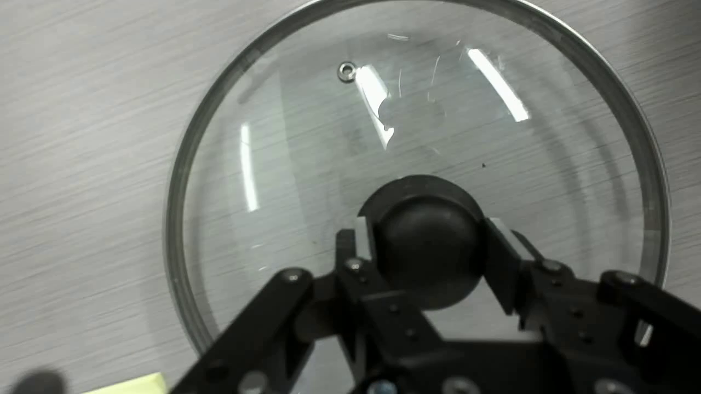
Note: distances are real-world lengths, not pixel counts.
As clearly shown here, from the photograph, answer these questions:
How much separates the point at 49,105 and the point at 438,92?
0.235 m

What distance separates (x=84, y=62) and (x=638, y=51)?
320 mm

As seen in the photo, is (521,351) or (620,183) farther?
(620,183)

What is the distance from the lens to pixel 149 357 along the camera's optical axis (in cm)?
25.7

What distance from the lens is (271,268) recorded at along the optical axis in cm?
24.6

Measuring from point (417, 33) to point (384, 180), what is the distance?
85mm

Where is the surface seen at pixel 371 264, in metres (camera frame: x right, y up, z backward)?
(0.006, -0.021, -0.126)

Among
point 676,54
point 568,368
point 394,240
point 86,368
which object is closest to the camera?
point 568,368

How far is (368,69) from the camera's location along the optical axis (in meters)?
0.230

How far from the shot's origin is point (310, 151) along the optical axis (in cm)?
23.8

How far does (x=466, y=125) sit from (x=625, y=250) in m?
0.118

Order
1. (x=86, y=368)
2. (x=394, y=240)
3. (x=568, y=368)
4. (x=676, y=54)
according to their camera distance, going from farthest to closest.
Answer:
(x=86, y=368) → (x=676, y=54) → (x=394, y=240) → (x=568, y=368)

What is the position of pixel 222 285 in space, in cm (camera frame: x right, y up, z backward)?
(-8.0, -5.4, -25.0)

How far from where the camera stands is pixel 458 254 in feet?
0.520

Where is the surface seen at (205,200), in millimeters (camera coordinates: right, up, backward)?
(-89, -1, -244)

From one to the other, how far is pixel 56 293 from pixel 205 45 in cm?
18.4

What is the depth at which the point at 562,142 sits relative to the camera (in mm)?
230

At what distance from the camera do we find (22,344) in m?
0.262

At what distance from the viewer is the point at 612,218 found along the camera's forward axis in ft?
0.761

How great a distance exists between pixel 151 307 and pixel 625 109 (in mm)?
292

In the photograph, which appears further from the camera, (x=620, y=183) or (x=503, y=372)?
(x=620, y=183)

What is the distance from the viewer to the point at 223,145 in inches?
9.43

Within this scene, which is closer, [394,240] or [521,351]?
[521,351]
